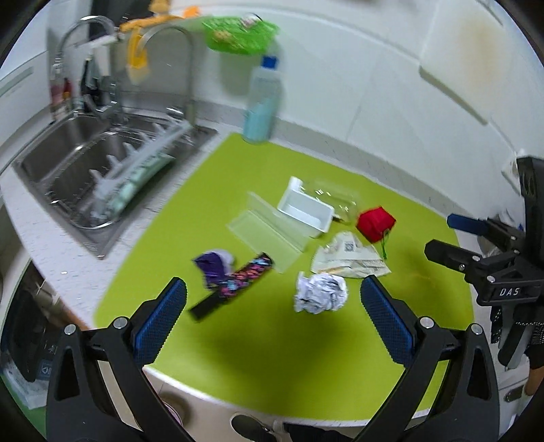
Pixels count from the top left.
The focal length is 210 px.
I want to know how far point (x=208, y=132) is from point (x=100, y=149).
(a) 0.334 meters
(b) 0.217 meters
a
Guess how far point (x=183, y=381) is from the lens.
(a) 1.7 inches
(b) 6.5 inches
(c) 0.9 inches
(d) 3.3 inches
b
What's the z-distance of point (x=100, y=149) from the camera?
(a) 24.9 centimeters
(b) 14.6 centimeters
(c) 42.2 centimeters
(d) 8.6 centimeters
c
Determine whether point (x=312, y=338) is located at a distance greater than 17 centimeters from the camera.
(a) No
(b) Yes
b
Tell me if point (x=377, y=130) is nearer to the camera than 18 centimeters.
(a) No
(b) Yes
a
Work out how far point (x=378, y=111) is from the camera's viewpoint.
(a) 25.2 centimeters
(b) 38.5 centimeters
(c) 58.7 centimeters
b
